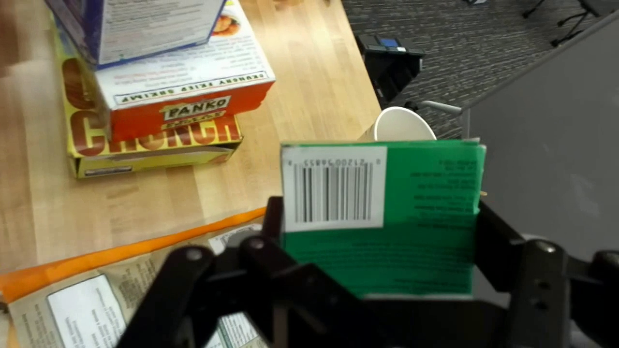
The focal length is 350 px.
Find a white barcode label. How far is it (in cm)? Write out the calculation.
Pixel: (331, 174)
Endpoints: (283, 189), (384, 189)
Size in pixels = 384 − 283 = 101 px
Physical size ≈ 4.2 cm
Depth = focal length × physical size ÷ size in pixels = 350 × 4.2 ÷ 101 = 14.6 cm
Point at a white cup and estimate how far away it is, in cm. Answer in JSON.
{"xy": [400, 126], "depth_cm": 40.0}
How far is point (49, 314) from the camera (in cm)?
23.3
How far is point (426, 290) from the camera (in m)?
0.16
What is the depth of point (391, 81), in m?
1.97
